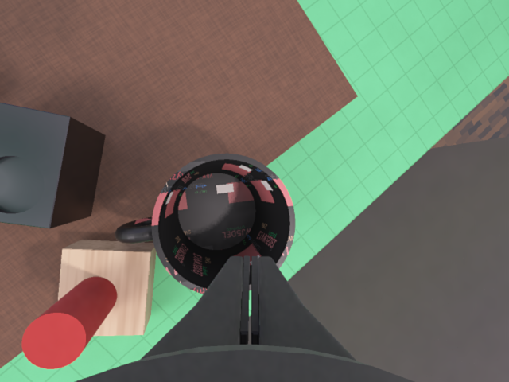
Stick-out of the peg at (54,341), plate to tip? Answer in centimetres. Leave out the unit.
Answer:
5.7
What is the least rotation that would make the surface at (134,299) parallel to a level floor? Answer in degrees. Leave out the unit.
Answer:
0
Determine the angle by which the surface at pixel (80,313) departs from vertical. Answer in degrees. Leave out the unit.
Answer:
0
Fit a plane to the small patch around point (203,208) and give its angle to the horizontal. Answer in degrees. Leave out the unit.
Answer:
0
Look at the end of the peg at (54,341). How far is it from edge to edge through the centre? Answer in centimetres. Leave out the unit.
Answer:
3.0
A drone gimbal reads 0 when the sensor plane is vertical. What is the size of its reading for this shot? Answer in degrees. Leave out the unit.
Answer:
78
